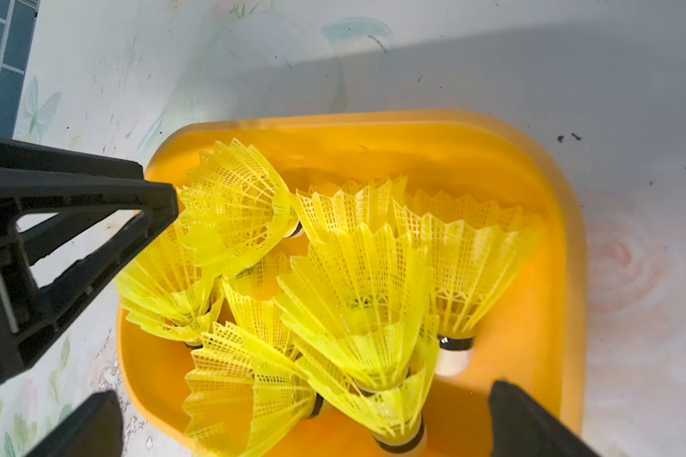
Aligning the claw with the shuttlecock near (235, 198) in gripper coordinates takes 3.4 cm to the left and 2.2 cm down.
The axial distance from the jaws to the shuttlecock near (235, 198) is 13.2 cm.
